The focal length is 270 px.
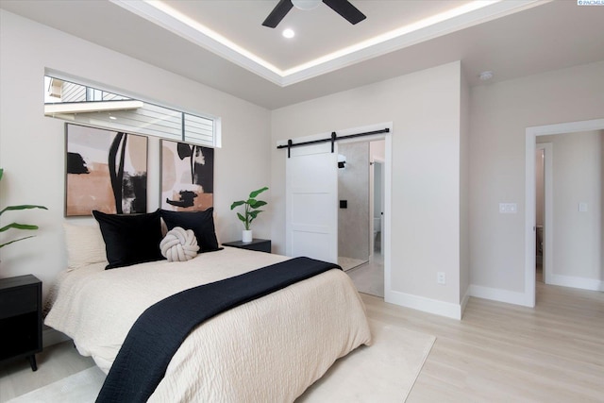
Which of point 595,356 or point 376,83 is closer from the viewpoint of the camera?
point 595,356

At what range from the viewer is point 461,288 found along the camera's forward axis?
2934 millimetres

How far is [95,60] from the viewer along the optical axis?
8.39ft

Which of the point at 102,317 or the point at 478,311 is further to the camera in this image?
the point at 478,311

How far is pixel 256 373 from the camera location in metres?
1.36

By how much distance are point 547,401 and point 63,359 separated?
3.36m

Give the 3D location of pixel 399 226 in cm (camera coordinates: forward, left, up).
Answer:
(321, -115, -29)

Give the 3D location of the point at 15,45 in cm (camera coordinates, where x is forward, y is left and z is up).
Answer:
(216, 228, 124)

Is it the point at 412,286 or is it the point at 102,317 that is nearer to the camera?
the point at 102,317

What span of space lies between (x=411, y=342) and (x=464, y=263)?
138 cm

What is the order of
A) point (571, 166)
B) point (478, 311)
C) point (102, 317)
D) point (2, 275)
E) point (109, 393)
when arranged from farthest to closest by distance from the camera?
point (571, 166) > point (478, 311) > point (2, 275) > point (102, 317) > point (109, 393)

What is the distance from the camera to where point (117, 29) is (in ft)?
7.68

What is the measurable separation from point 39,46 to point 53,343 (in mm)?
2493

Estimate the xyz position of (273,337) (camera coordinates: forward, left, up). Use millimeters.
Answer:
(1501, 159, -751)

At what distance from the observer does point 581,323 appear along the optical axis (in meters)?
2.67

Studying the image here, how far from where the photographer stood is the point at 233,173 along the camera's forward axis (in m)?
3.87

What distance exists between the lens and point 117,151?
268cm

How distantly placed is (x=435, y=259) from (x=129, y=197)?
3295 mm

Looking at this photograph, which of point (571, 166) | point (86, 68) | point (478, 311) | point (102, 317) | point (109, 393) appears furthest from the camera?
point (571, 166)

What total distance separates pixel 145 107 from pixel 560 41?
4.12 meters

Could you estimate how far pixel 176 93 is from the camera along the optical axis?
318cm

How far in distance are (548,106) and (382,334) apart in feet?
10.2

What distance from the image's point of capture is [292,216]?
4254 millimetres
